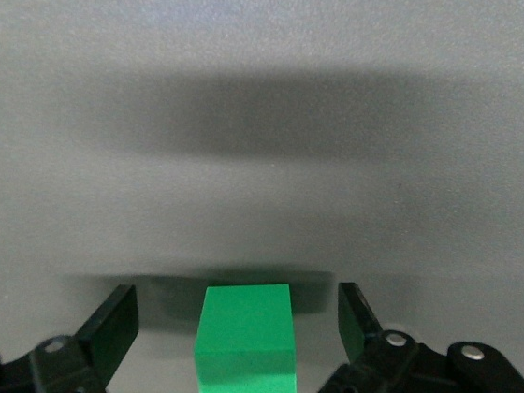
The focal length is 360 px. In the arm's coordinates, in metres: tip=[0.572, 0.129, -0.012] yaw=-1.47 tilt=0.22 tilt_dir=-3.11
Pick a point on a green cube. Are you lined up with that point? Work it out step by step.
Green cube: pixel (245, 355)
Spot straight below the gripper: (239, 309)
Gap right in the image ≈ 0.005 m
Gap up in the image ≈ 0.013 m (as if seen from straight overhead; perspective puts the point's pixel below the landing spot)
Image right, in the arm's axes = (cos(yaw), sin(yaw)) = (cos(-1.47), sin(-1.47)) = (0.101, -0.995)
Image up, in the arm's axes = (-sin(yaw), cos(yaw)) = (0.995, 0.101)
Move = gap right × image right + gap up × image up = 0.005 × (0.101, -0.995) + 0.013 × (0.995, 0.101) = (0.013, -0.004) m
Goal = tip + move = (0.572, 0.129) + (0.013, -0.004) = (0.585, 0.125) m
Length of the move = √(0.013² + (-0.004)²) = 0.014 m
Lined up (within 0.02 m)? 0.014 < 0.02, so yes
